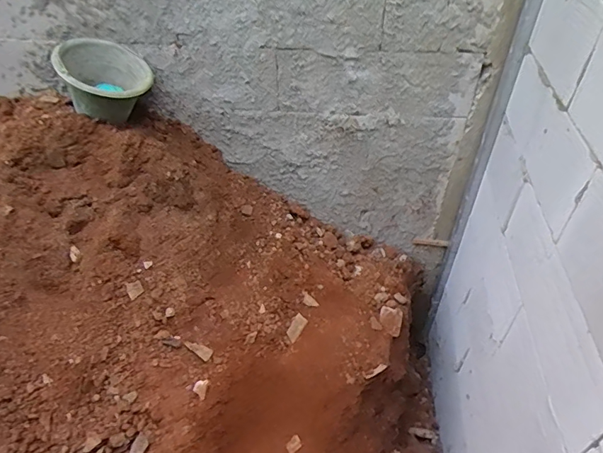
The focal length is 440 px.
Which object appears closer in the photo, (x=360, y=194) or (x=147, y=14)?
(x=147, y=14)

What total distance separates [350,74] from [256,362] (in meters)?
0.927

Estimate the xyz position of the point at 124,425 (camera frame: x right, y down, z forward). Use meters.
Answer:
(-0.458, 0.515, 1.132)

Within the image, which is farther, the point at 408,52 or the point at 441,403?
the point at 441,403

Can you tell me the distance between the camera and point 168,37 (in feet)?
4.401

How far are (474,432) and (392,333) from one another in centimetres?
38.7

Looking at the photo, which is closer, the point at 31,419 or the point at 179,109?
the point at 31,419

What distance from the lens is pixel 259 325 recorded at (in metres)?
1.334

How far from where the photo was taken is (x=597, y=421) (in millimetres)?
713

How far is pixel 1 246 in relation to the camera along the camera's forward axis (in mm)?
1209

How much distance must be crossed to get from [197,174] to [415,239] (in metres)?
0.911

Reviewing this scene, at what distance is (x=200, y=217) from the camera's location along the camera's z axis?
138.7 cm

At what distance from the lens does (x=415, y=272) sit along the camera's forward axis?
72.48 inches

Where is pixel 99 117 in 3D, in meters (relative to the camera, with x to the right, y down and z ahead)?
(-0.589, -0.318, 1.272)

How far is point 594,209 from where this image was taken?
78.2cm

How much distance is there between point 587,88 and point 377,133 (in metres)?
0.700

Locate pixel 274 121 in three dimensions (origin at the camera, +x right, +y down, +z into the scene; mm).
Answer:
(-93, -358, 1488)

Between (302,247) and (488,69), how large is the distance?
823 mm

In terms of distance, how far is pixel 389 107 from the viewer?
1421mm

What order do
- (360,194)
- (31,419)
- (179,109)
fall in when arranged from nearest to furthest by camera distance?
(31,419) < (179,109) < (360,194)

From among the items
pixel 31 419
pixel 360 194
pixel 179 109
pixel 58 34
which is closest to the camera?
pixel 31 419

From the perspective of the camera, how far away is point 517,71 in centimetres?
125.1

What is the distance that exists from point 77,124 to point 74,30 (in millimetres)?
312
